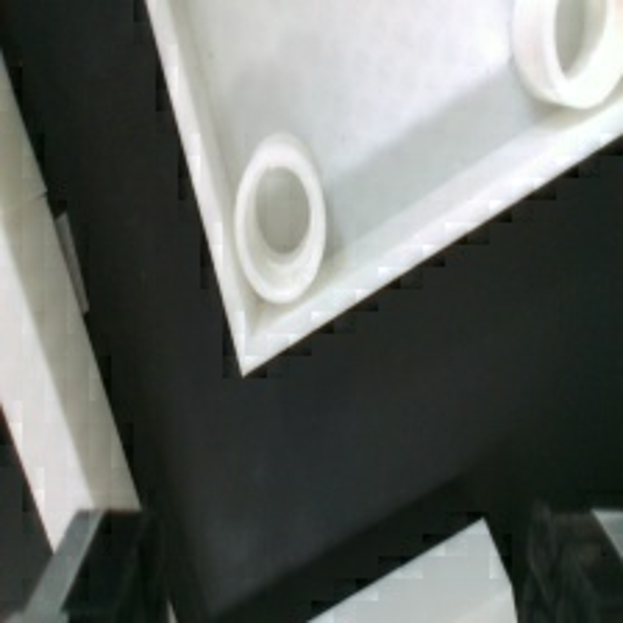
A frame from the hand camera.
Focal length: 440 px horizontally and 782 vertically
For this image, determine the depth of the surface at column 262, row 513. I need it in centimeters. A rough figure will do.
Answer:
Estimated at 20 centimeters.
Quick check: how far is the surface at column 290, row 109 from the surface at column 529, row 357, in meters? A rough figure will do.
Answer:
Around 0.12 meters, point to point.
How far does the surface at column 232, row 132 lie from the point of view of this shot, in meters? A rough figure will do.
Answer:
Close to 0.17 meters.
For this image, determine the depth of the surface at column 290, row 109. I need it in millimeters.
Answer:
Roughly 174 millimeters.
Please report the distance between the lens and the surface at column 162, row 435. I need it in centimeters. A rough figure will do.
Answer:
Around 19 centimeters.
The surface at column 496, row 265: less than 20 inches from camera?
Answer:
Yes.
